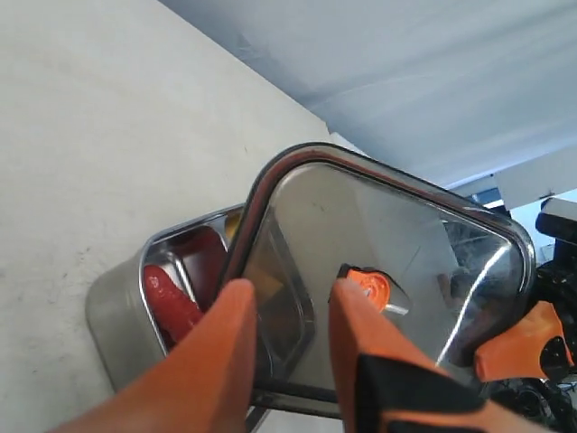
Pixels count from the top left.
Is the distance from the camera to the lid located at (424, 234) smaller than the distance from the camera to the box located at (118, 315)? yes
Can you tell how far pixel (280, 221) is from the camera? about 198 mm
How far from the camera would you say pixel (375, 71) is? about 913 mm
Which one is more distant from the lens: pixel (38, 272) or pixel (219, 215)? pixel (219, 215)
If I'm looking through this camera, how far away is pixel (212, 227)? about 376 mm
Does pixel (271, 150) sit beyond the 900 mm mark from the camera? no
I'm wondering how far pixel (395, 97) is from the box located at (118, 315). about 906 mm
